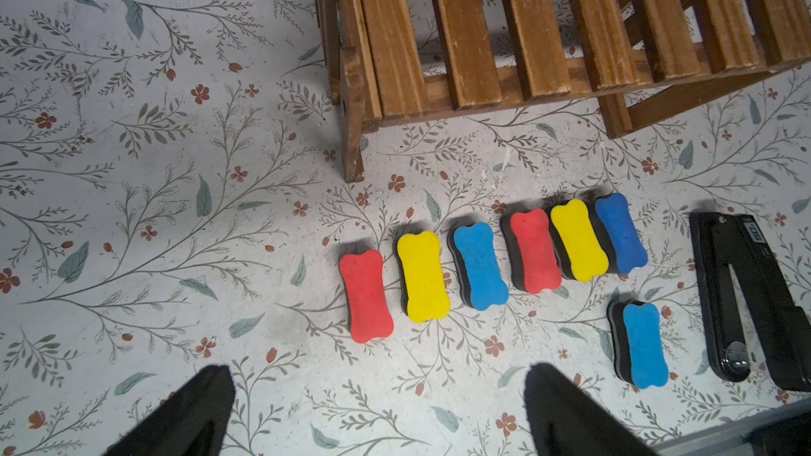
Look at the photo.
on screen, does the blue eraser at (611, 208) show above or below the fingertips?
Above
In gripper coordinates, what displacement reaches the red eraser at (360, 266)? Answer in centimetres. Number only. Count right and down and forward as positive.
[-1.1, 7.6, 15.1]
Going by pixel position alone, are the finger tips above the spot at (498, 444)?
Yep
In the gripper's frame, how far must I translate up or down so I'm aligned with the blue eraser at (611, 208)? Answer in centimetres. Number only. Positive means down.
5.0
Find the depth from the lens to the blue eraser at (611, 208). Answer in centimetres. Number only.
29.7
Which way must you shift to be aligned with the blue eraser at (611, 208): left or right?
right
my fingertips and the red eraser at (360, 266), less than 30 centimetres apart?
Yep
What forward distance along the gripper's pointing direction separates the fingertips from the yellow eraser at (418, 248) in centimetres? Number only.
16.4
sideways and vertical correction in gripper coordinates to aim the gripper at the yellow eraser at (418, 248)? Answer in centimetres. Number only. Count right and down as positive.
[4.0, 6.8]
